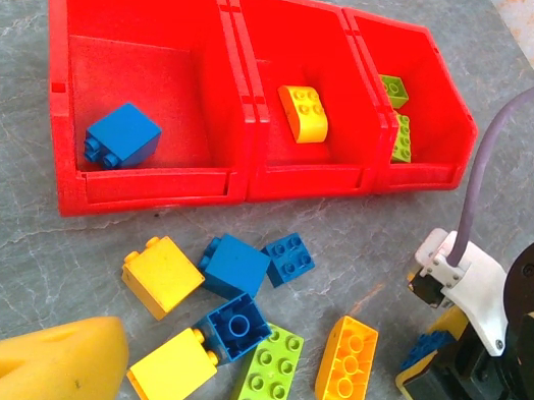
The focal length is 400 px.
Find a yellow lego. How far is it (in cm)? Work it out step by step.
Pixel: (161, 277)
Edges: (136, 294), (183, 253)
Apparent span = √((183 - 136)² + (294 - 253)²) = 62 px
Actual span ≈ 3.9 cm
Depth = focal length · actual span / apparent span = 400 · 3.9 / 62 = 25.2 cm
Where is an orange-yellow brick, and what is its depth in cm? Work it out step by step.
Pixel: (344, 369)
Edges: (322, 360), (370, 371)
Apparent span = √((370 - 322)² + (371 - 360)²) = 49 px
Actual span ≈ 3.6 cm
Depth = focal length · actual span / apparent span = 400 · 3.6 / 49 = 29.4 cm
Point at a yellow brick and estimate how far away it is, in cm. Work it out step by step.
Pixel: (179, 366)
Edges: (158, 348), (189, 393)
Apparent span = √((189 - 158)² + (393 - 348)²) = 55 px
Actual span ≈ 3.1 cm
Depth = focal length · actual span / apparent span = 400 · 3.1 / 55 = 22.5 cm
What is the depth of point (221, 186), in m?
0.290
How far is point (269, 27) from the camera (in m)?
0.377
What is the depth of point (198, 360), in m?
0.238
